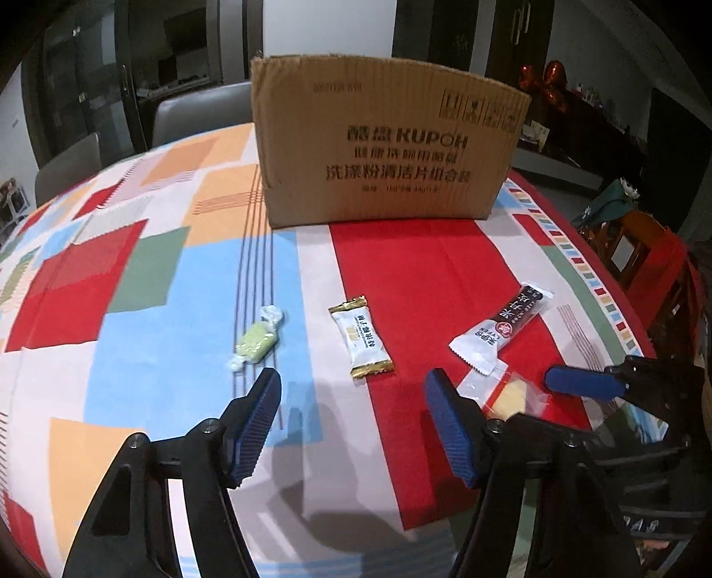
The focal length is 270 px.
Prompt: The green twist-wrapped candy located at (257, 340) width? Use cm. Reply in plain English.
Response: The green twist-wrapped candy located at (257, 340) is approximately 2.1 centimeters in width.

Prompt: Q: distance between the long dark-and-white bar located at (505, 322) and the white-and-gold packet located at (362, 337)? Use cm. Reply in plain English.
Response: The direct distance between the long dark-and-white bar located at (505, 322) and the white-and-gold packet located at (362, 337) works out to 10.0 centimeters.

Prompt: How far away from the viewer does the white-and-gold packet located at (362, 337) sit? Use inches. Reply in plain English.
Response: The white-and-gold packet located at (362, 337) appears at a camera distance of 6.4 inches.

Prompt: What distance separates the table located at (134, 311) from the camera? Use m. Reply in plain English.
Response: The distance from the camera to the table located at (134, 311) is 0.174 meters.

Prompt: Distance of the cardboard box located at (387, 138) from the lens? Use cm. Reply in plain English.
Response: From the lens, the cardboard box located at (387, 138) is about 18.2 centimeters away.

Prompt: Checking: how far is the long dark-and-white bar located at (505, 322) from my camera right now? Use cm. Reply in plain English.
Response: In camera coordinates, the long dark-and-white bar located at (505, 322) has a depth of 16.7 centimeters.

